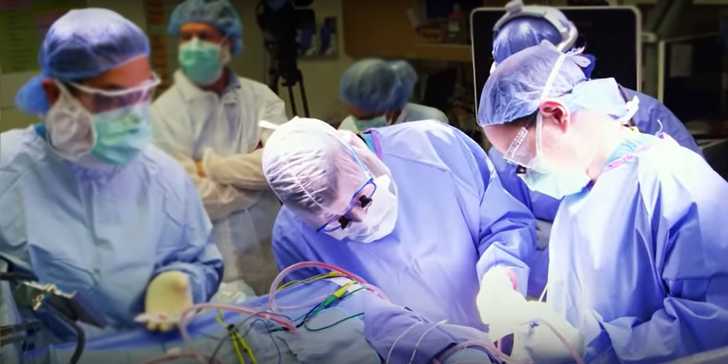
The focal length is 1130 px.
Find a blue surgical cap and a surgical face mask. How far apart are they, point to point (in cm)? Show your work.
Blue surgical cap: at (82, 52), depth ≈ 214.9 cm
Surgical face mask: at (101, 126), depth ≈ 216.4 cm
Difference across the image ≈ 14.4 cm
Depth difference = 216.4 - 214.9 = 1.5 cm
Distance = sqrt(difference across the image^2 + depth difference^2) = sqrt(14.4^2 + 1.5^2) = 14.5 cm
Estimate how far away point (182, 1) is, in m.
2.23
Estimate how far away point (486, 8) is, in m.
2.54
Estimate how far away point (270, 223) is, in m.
2.36
